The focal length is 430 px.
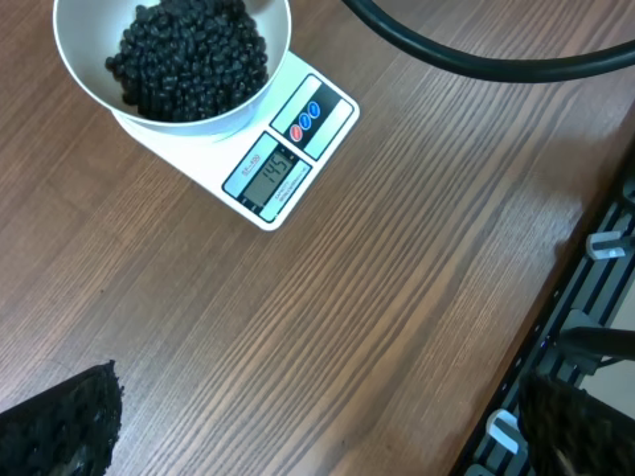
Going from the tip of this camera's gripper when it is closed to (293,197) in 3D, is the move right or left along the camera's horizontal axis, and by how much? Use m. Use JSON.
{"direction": "left", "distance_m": 0.024}

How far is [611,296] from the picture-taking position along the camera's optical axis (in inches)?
16.29

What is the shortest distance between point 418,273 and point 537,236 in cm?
13.6

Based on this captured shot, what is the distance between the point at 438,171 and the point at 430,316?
0.479ft

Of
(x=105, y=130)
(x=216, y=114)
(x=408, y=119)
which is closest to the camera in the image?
(x=216, y=114)

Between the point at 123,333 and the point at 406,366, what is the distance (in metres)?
0.257

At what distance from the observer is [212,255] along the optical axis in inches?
15.53

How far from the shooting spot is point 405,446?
0.393 metres

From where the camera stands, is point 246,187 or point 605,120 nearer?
point 246,187

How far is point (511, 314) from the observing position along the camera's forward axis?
422 millimetres

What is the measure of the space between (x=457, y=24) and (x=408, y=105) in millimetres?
113

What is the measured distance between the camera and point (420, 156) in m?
0.432

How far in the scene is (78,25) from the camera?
321mm

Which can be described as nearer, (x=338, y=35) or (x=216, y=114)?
(x=216, y=114)

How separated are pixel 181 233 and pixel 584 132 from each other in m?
0.435

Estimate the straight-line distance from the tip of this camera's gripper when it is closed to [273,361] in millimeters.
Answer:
306

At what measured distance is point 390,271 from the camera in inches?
16.24

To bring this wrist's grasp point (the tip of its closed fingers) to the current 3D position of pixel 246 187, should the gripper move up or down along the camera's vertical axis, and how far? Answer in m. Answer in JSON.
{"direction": "up", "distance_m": 0.079}

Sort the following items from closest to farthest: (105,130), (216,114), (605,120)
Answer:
(216,114) → (105,130) → (605,120)

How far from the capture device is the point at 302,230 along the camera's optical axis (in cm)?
40.7

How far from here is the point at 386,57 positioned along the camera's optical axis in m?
0.442

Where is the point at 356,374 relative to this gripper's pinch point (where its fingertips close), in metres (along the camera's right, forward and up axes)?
(0.035, 0.301, -0.093)

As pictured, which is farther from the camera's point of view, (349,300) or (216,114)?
(349,300)

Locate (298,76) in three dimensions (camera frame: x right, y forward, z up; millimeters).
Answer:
(-18, 403, 152)

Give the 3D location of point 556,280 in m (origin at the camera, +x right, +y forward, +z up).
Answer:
(0.245, 0.431, -0.044)

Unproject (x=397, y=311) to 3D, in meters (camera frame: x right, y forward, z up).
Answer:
(0.077, 0.408, -0.070)

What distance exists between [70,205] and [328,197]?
9.16 inches
